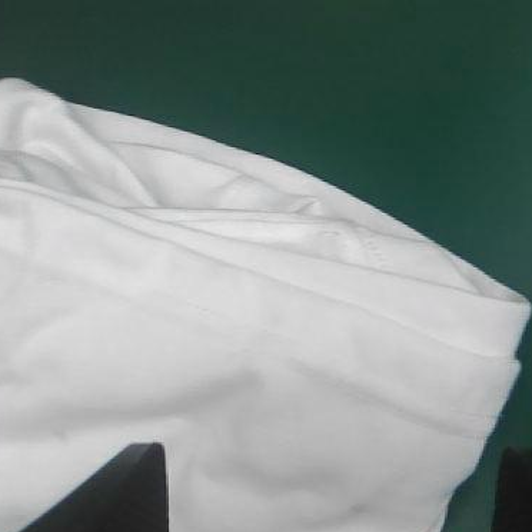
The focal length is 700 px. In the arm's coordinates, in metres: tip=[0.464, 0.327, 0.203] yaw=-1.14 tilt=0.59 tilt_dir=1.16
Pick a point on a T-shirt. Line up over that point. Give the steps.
T-shirt: at (223, 345)
Going straight down, the gripper lands at: (456, 440)
Gap right in the picture ≈ -0.061 m
Gap up in the picture ≈ 0.027 m
Picture right, in the arm's axes = (cos(yaw), sin(yaw)) = (cos(-1.14), sin(-1.14)) = (0.418, -0.909)
Picture up, in the arm's axes = (-sin(yaw), cos(yaw)) = (0.909, 0.418)
Move = gap right × picture right + gap up × picture up = -0.061 × (0.418, -0.909) + 0.027 × (0.909, 0.418) = (-0.001, 0.067) m
Target = tip + move = (0.464, 0.327) + (-0.001, 0.067) = (0.463, 0.394) m
Distance to move = √((-0.001)² + 0.067²) = 0.067 m
Lined up before the move (within 0.02 m)? 0.067 ≥ 0.02, so no
